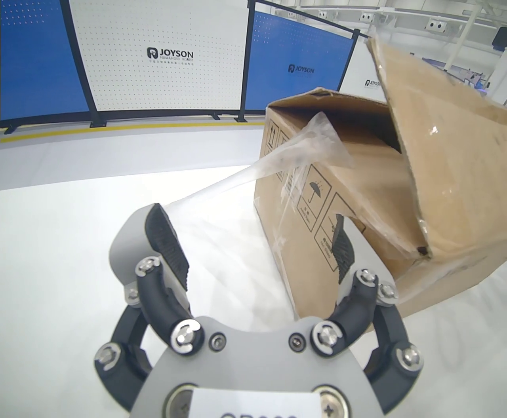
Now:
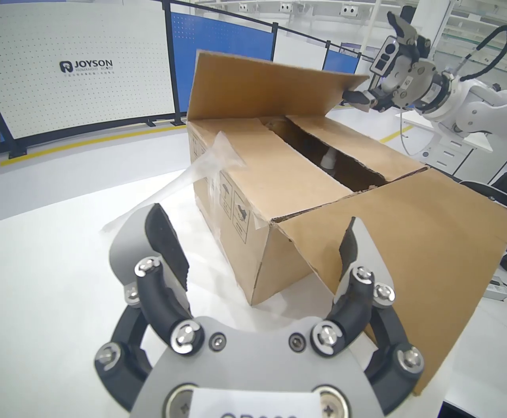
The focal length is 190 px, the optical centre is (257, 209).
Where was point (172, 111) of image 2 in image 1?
[238, 107]
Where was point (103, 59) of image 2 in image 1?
[185, 50]
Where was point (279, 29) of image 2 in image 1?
[359, 36]
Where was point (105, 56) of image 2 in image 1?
[187, 48]
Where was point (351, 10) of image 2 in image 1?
[439, 25]
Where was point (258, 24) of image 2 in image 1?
[338, 29]
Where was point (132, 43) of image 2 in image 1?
[214, 38]
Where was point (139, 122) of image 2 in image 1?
[206, 114]
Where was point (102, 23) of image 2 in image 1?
[190, 15]
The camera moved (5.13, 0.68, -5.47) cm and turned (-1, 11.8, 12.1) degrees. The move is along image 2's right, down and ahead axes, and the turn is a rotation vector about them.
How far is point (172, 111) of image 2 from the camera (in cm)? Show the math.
Same point in image 1: (238, 107)
Lens distortion: small
Without the rotation = (238, 107) rotated by (1, -11.8, -12.1) degrees = (174, 108)
Parallax in y = 108 - 111 = -3 px, too small to triangulate
Estimated depth ≈ 219.6 cm
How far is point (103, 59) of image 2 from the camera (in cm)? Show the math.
Same point in image 1: (185, 50)
Lens distortion: too large to triangulate
Estimated depth ≈ 151.9 cm
